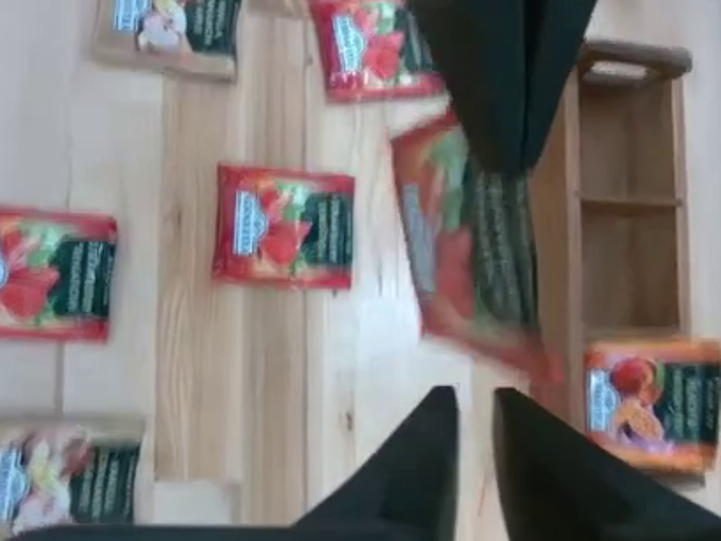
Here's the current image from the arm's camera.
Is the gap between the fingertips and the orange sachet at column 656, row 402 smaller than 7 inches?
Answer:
nope
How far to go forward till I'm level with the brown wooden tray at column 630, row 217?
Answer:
26.6 centimetres
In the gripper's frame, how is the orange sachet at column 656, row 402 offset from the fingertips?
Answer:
11.4 centimetres to the right, 9.8 centimetres down, 17.2 centimetres forward
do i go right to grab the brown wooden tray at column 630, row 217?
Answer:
yep
